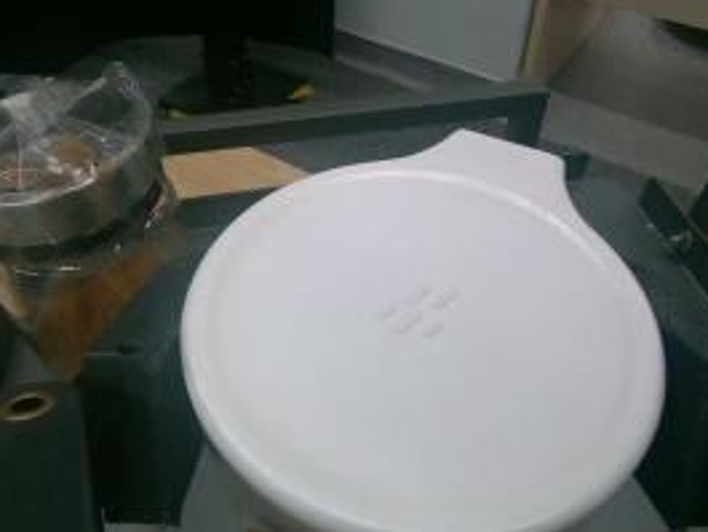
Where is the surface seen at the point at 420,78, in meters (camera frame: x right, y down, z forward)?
(0.210, -0.590, 1.817)

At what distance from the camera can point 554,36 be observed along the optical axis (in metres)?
1.644

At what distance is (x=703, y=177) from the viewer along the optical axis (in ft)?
4.902

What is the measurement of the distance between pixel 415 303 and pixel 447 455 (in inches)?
0.83

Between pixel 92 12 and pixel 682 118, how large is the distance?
167.2cm

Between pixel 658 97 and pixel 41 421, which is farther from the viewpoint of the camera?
pixel 658 97

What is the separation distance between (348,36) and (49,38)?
0.871m

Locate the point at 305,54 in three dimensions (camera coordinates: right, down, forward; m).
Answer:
(-0.161, -0.710, 1.931)

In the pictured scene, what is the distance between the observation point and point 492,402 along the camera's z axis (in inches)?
2.72

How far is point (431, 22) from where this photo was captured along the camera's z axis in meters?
1.681

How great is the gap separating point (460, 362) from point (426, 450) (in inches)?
0.49

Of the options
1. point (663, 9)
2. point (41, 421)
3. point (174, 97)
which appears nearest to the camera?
point (41, 421)

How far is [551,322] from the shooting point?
0.077m

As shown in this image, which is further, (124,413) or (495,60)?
(495,60)

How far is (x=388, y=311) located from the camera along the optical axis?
0.254ft

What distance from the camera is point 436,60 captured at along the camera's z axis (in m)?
1.755

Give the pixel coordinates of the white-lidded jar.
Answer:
(423,356)

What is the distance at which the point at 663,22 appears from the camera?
202.4cm
